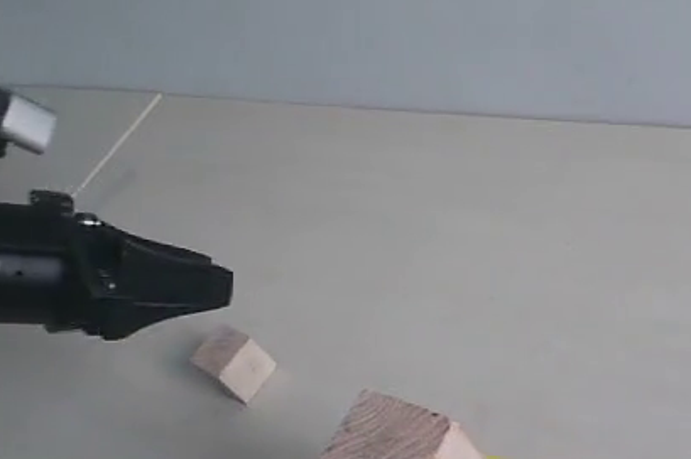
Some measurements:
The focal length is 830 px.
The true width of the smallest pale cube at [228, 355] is 3.9 cm.
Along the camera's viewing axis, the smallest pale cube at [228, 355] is 63.4 cm out.
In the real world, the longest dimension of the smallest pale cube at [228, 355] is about 5.5 cm.
